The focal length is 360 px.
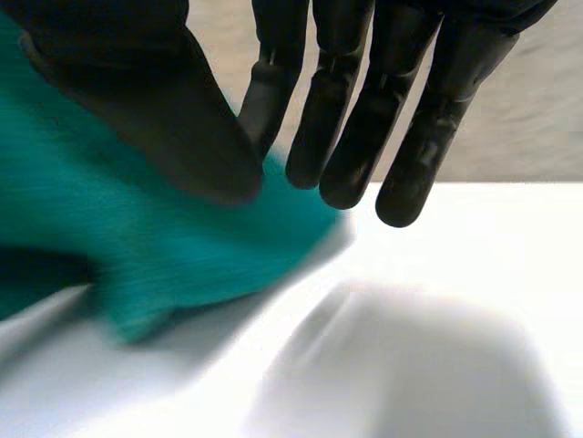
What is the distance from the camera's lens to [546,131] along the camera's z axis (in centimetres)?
46.1

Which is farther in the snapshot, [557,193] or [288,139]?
[288,139]

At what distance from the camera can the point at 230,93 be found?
681 millimetres

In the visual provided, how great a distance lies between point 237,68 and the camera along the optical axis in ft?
2.162

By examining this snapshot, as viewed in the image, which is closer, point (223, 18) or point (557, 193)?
point (557, 193)

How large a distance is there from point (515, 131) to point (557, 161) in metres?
0.063

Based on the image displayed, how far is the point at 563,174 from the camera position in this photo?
464 mm

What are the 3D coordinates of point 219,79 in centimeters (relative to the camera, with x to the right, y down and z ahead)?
(-13.0, -26.0, 68.4)

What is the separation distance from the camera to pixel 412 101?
0.531 m

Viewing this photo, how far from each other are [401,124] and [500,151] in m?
0.142

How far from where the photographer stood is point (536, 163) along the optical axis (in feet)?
1.559

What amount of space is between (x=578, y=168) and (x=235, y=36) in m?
0.566

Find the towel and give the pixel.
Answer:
[137,237]

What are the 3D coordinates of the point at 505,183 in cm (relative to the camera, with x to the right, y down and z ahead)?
(29.8, -4.4, 49.0)

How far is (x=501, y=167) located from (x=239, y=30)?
1.591 feet

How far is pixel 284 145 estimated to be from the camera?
65.5cm

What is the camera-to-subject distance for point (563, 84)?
1.442 ft
